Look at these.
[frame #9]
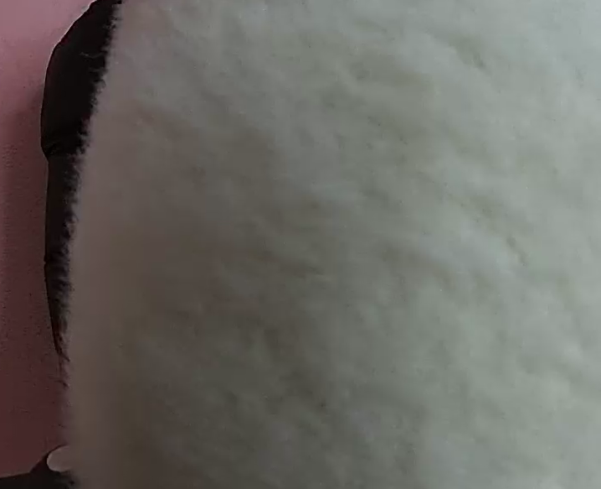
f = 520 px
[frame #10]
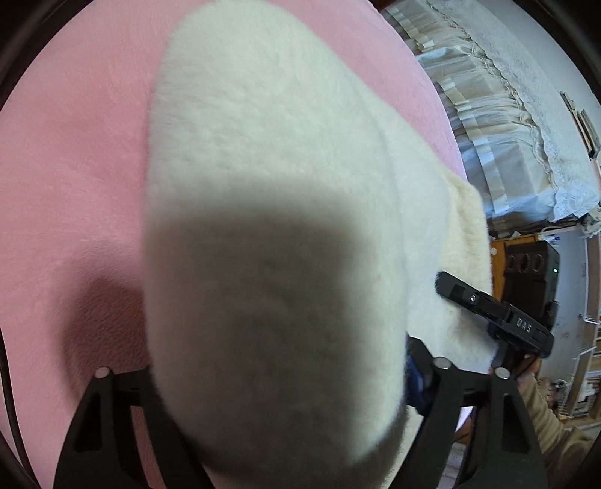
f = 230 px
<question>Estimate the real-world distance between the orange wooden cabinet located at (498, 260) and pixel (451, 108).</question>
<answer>Around 712 mm, point to point.</answer>
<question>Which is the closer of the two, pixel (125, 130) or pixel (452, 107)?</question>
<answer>Pixel (125, 130), by the look of it.</answer>
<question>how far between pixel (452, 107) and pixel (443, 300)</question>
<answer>~1022 mm</answer>
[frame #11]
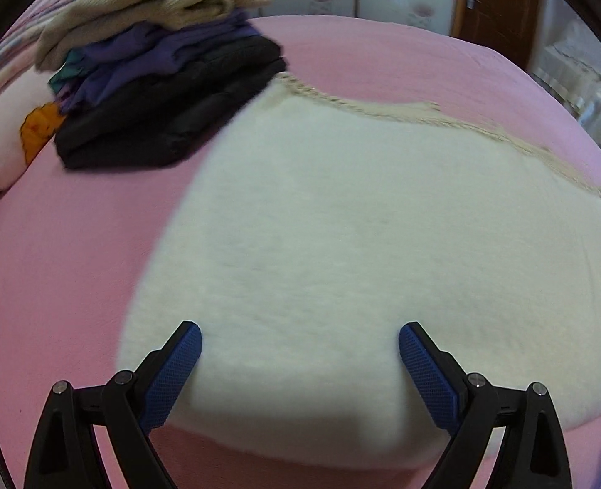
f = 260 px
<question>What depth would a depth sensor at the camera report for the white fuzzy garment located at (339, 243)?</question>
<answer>The camera is 138 mm from the white fuzzy garment located at (339, 243).</answer>
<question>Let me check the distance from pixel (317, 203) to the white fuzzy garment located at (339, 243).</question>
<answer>About 30 mm, straight-line.</answer>
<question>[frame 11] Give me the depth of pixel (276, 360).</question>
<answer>I'd estimate 106 mm.</answer>
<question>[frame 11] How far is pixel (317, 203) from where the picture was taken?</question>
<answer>Its depth is about 151 mm.</answer>
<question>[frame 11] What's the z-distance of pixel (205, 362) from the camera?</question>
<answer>About 106 mm from the camera.</answer>
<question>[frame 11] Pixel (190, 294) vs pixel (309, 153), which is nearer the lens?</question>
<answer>pixel (190, 294)</answer>
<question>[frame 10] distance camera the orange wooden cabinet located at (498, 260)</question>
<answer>Roughly 770 mm from the viewpoint.</answer>
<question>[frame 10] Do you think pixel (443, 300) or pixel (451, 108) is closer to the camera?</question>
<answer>Pixel (443, 300), I think.</answer>
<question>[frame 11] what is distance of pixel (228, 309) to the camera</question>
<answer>Its depth is about 119 mm.</answer>
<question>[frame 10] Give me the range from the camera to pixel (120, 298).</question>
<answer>Depth: 66 mm.</answer>
